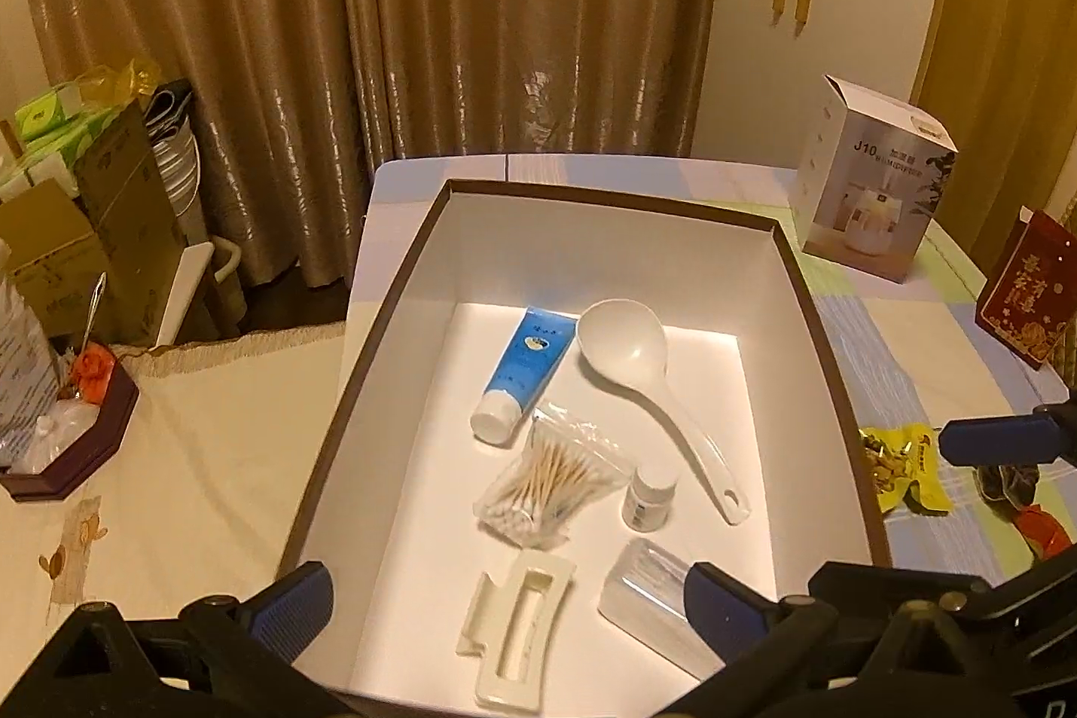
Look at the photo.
To reach the blue hand cream tube, which way would the box located at column 878, row 160 need to slide across the image, right or left?

Left.

Check this for me: is the blue hand cream tube wider than 5 cm?

Nope.

On screen, relative to the blue hand cream tube, is the yellow packet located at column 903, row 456 up or down?

Down.

Given that the blue hand cream tube won't move, must the yellow packet go left or right to reach it?

Left.

is the yellow packet down or up from the box located at column 878, row 160 in the photo? one word answer

Down.

